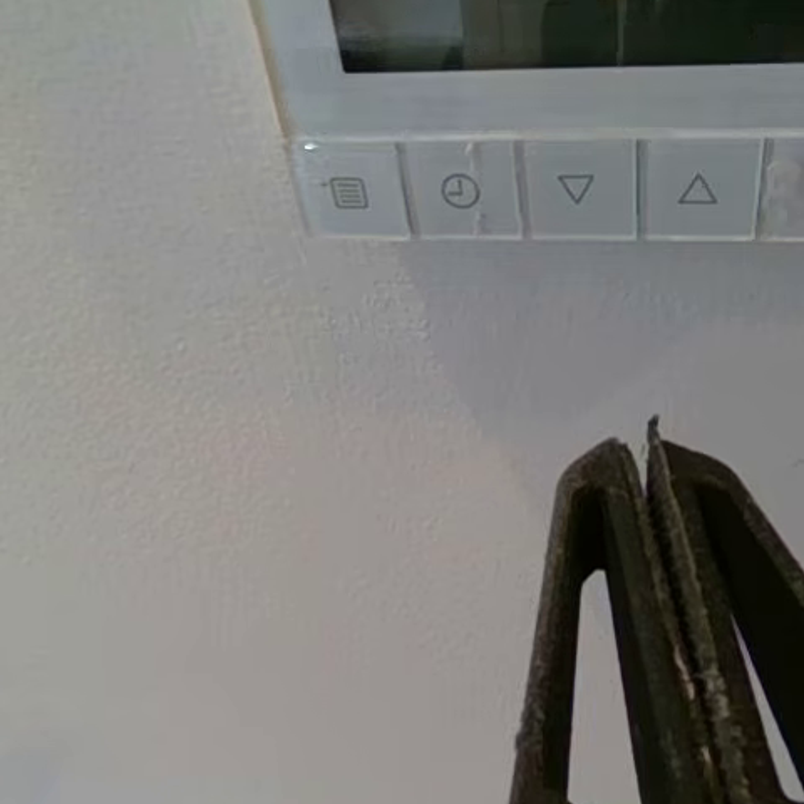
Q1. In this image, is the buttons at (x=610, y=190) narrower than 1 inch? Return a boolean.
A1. True

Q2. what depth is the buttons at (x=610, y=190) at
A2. 14.4 centimetres

